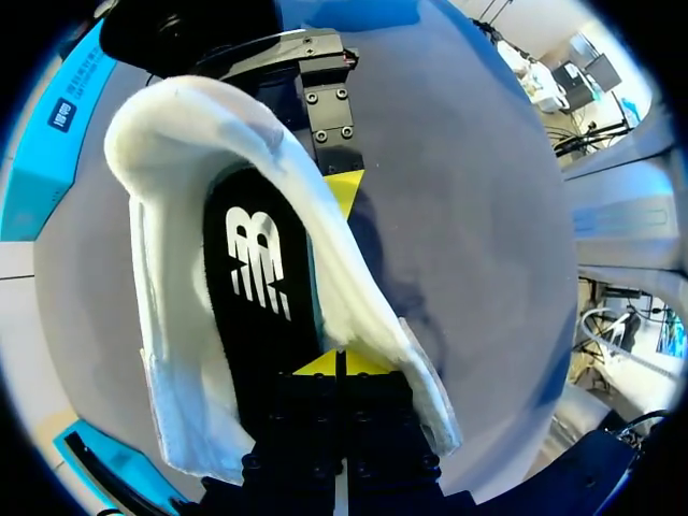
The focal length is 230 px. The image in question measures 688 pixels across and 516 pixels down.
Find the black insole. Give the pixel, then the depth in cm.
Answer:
(263, 280), 11.1 cm

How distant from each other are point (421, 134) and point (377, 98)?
0.048 m

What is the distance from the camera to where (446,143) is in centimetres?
15.4

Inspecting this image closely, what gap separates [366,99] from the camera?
0.489ft

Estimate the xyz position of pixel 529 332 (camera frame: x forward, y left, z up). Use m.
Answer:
(0.164, -0.190, -0.071)

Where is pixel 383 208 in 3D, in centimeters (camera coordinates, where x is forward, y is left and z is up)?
(15.2, -2.8, 3.8)

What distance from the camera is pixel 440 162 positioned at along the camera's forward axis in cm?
15.4

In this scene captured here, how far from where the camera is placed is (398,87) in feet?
0.494

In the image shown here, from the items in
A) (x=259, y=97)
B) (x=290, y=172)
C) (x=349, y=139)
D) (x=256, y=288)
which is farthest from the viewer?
(x=259, y=97)

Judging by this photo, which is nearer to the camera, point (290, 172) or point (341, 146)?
point (290, 172)

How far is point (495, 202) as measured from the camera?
158 millimetres

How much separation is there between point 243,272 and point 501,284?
195 mm

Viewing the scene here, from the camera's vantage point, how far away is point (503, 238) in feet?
0.523

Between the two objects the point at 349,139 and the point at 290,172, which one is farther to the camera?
the point at 349,139

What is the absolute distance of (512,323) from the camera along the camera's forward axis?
162 millimetres

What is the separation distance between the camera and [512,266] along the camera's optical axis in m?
0.161

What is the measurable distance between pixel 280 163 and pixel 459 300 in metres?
0.155

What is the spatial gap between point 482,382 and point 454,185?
0.582 feet
